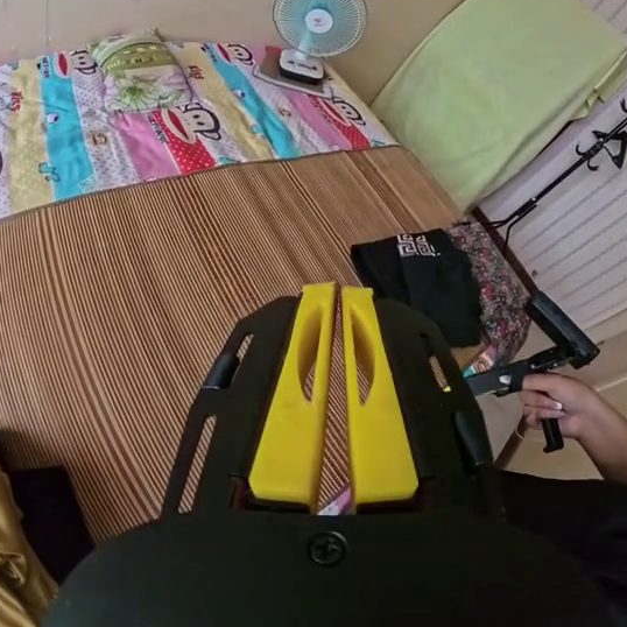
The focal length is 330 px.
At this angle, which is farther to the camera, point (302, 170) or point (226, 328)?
point (302, 170)

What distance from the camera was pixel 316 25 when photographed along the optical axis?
121.3 cm

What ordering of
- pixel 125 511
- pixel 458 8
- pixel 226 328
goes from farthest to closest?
pixel 458 8 > pixel 226 328 > pixel 125 511

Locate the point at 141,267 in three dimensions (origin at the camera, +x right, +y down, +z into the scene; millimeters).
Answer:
(-442, -112, 776)

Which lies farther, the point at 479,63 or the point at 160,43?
the point at 479,63

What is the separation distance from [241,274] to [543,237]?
273.9 cm

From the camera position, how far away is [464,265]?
1.12m

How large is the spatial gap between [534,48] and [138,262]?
2.85 m

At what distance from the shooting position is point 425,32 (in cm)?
183.8

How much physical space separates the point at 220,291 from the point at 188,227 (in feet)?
0.73

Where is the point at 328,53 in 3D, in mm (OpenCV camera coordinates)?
(46, -1324, 1351)

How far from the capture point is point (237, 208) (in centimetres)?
96.8

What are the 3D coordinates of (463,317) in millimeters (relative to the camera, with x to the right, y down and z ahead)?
(505, 18, 1035)

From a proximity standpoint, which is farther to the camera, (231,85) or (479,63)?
(479,63)

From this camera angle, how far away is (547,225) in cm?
232.3

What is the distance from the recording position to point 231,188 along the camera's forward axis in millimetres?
996

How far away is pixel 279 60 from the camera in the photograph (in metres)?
1.53

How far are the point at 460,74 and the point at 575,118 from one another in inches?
39.29

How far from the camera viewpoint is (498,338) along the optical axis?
3.598 ft

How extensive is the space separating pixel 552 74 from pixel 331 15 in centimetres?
174.7

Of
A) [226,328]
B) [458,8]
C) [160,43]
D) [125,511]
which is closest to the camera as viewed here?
[125,511]

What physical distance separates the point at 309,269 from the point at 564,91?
2423 mm

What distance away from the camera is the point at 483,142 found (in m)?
2.10
